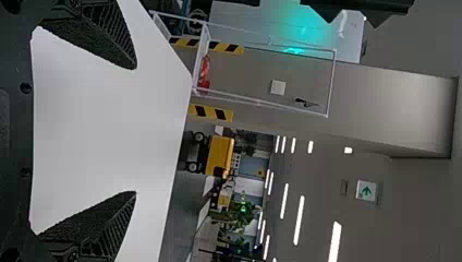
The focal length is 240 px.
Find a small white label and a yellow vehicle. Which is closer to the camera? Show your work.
Small white label: pixel (366, 188), depth ≈ 292.2 cm
Yellow vehicle: pixel (213, 165), depth ≈ 415.3 cm
Depths: 292.2 < 415.3
Closer: small white label
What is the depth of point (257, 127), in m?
2.373
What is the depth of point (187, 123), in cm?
380.7
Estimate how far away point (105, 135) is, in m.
0.293
